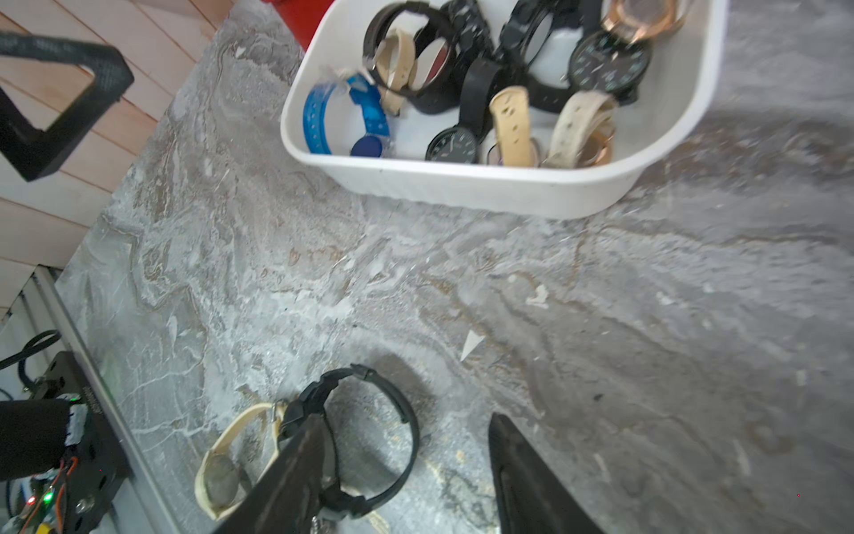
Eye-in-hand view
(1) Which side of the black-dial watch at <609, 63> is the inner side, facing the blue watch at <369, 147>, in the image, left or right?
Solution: left
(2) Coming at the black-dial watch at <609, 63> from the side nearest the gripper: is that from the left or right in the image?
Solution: left
